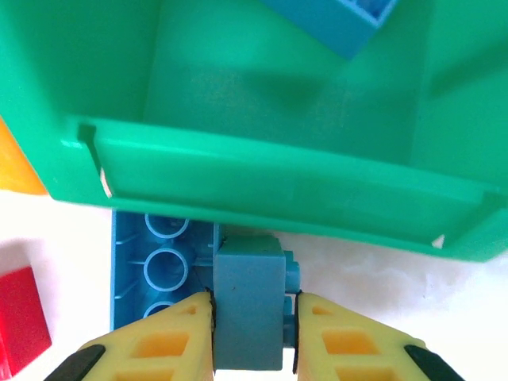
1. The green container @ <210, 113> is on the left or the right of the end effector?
left
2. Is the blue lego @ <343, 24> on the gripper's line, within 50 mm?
No.
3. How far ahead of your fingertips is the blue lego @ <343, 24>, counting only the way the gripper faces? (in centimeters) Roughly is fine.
4
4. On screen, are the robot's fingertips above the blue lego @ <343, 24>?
No.
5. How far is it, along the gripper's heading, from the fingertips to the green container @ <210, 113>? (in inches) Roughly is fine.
2
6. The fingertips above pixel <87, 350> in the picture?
Yes.
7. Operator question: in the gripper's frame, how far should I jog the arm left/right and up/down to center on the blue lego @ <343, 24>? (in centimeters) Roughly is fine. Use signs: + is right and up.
[3, 8]
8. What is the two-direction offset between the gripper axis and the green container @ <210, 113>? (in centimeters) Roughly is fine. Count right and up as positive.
[-2, 5]
